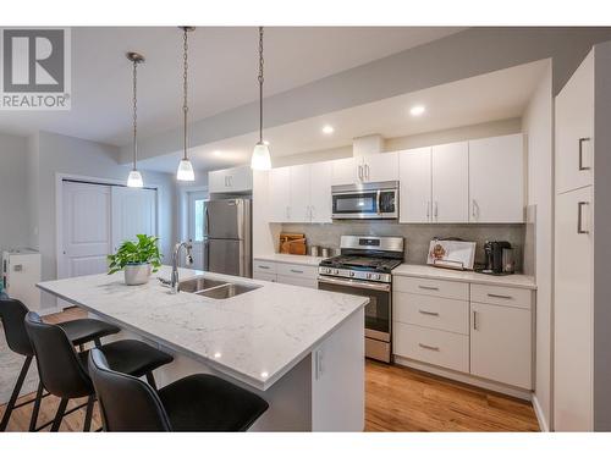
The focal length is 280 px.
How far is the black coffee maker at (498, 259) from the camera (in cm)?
239.5
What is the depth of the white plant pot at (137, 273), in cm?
204.3
